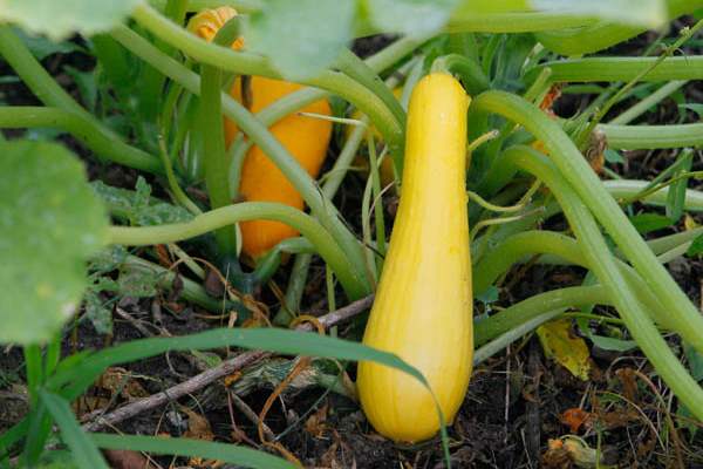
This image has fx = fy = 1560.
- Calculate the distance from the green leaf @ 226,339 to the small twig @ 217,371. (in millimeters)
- Somewhere around 120 millimeters.
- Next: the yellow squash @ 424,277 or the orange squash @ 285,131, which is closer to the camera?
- It looks like the yellow squash is nearer.
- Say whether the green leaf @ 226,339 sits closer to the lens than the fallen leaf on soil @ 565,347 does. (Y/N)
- Y
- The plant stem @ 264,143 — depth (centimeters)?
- Maybe 95.7 centimeters.
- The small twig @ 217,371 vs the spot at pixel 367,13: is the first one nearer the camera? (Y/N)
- N
